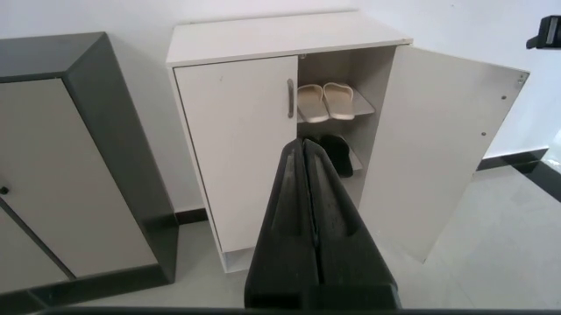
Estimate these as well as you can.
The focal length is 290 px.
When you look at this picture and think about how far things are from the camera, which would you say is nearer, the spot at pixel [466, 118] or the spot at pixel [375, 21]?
spot at pixel [466, 118]

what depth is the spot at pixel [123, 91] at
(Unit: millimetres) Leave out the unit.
876

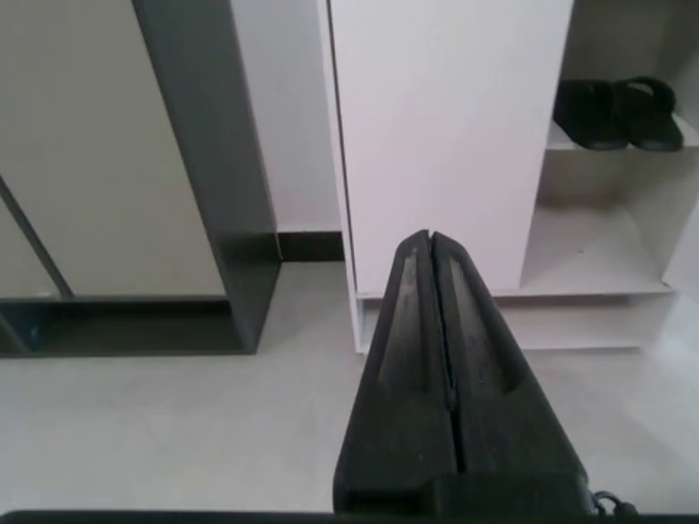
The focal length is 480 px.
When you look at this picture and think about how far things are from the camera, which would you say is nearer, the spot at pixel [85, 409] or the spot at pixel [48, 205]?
spot at pixel [48, 205]

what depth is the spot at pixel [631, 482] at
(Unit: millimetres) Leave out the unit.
701

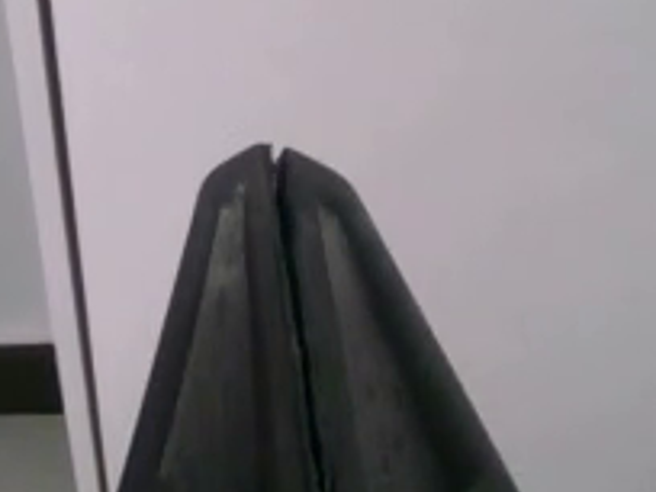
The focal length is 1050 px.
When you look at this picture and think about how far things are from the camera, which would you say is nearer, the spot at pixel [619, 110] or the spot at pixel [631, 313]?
spot at pixel [619, 110]

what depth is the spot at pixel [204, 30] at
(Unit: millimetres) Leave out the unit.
354

